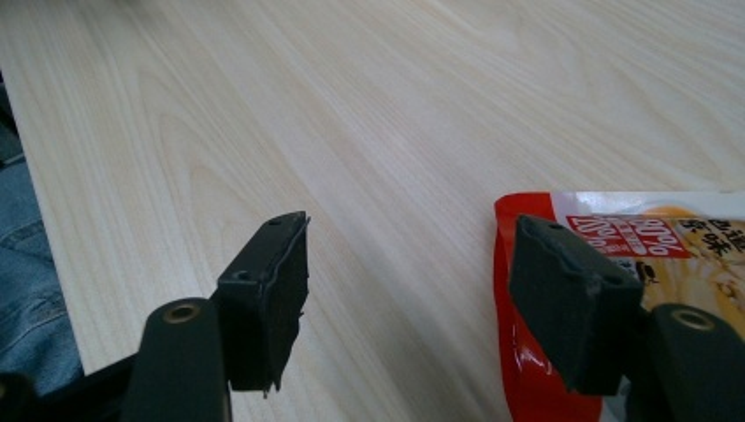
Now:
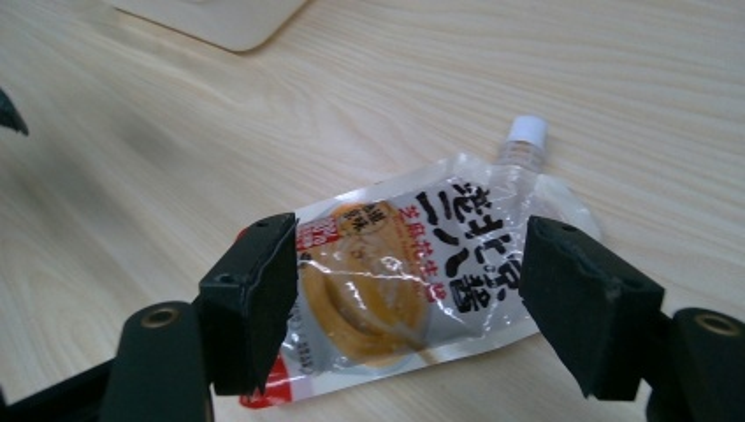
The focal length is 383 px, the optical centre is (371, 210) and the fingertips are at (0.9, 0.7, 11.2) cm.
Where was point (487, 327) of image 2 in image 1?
out of view
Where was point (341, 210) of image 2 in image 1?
[666, 214]
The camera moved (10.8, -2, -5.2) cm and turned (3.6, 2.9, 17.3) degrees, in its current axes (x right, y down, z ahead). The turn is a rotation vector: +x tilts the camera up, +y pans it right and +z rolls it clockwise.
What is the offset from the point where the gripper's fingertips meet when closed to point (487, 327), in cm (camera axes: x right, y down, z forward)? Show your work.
In image 1: out of view, so can't triangulate
Depth: about 15.4 cm
Right of the camera = (x - centre x) * depth / focal length = (487 - 371) * 15.4 / 383 = 4.7 cm
Down from the camera = (y - centre y) * depth / focal length = (327 - 210) * 15.4 / 383 = 4.7 cm
From the fingertips = (right, down, depth) - fingertips = (4.7, 4.7, 15.4) - (0.9, 0.7, 11.2) = (3.8, 4.0, 4.2) cm
Between the fingers? no
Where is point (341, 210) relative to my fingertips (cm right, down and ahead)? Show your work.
In image 1: (666, 214)
Lens distortion: small
Corrected for the turn = (666, 214) rotated by (-3.6, -2.9, -17.3) degrees = (627, 156)
Parallax in x = 627 - 341 = 286 px
Pixels from centre = 627 - 371 = 256 px
Depth = (focal length * move right - pixels from centre * move ahead) / parallax = (383 * 10.8 - 256 * (-5.2)) / 286 = (4136.4 - (-1331.2)) / 286 = 5467.6 / 286 = 19.1 cm
Right of the camera = (x - centre x) * depth / focal length = (341 - 371) * 19.1 / 383 = -1.5 cm
Down from the camera = (y - centre y) * depth / focal length = (210 - 210) * 19.1 / 383 = 0.0 cm
From the fingertips = (right, down, depth) - fingertips = (-1.5, 0.0, 19.1) - (0.9, 0.7, 11.2) = (-2.4, -0.7, 7.9) cm
Between the fingers? no
